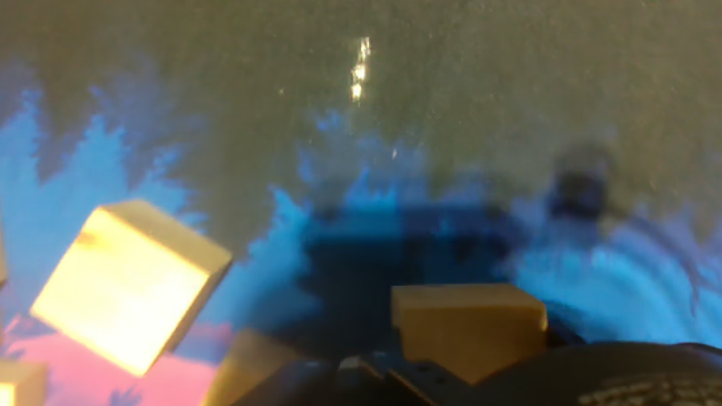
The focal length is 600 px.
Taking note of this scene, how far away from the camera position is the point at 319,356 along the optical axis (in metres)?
0.29

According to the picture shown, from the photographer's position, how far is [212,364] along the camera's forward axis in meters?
0.29

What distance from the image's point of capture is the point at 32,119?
27.1 centimetres

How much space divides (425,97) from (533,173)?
0.06 meters

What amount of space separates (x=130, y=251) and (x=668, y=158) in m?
0.24

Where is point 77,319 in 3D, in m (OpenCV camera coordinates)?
(-0.109, 0.045, 0.234)

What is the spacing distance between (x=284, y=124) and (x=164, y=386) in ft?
0.45

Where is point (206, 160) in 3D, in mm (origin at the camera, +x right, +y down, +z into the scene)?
(-71, -19, 275)

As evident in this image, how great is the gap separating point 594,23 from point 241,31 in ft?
0.52

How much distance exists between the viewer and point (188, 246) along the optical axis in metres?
0.25

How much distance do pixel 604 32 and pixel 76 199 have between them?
0.828 ft

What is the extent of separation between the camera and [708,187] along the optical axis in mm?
281

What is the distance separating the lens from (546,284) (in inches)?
11.24

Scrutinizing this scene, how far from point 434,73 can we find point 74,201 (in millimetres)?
174

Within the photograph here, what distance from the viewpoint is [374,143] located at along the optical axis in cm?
27.5

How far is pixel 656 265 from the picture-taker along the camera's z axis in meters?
0.28

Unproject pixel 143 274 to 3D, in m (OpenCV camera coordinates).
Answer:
(-0.083, 0.027, 0.232)

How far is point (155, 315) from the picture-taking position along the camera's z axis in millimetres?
234
